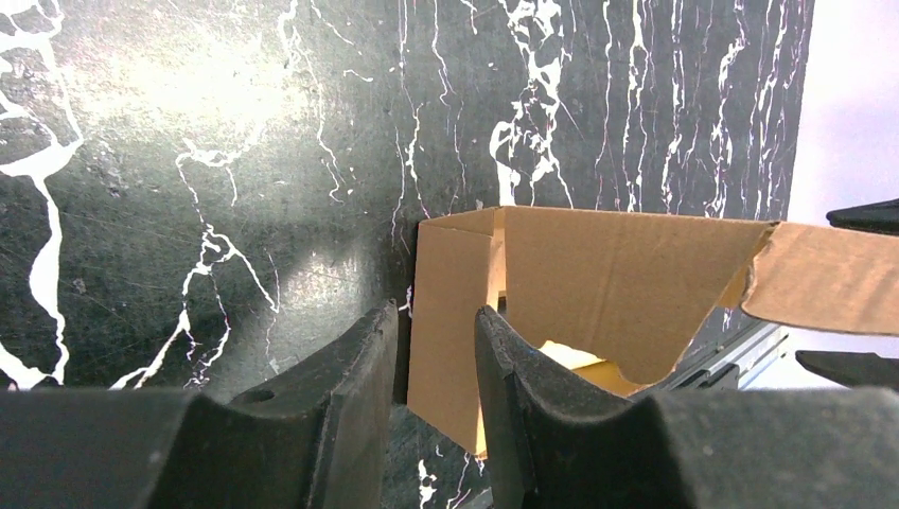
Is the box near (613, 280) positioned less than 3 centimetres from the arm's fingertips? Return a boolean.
False
